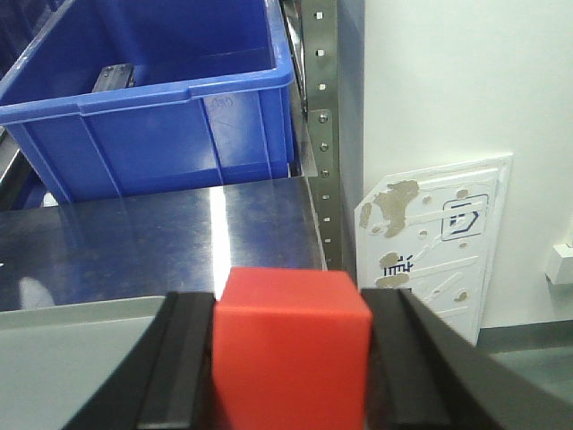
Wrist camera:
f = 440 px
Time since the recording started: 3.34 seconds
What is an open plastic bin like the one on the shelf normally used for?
It is normally used for storing and carrying things.
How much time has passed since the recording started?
3.34 seconds have passed since the recording started.
Depth-wise, which is further back, the small bright red cube block at (291, 345) or point (406, 74)?
point (406, 74)
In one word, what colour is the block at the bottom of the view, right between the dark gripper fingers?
Red
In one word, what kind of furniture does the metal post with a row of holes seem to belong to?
Shelving
what is distance of point (147, 133) to the camera
52.4 cm
Tell me the distance from the viewpoint to point (187, 414).
7.9 cm
Distance of point (246, 305) from the lens?
8.8 cm
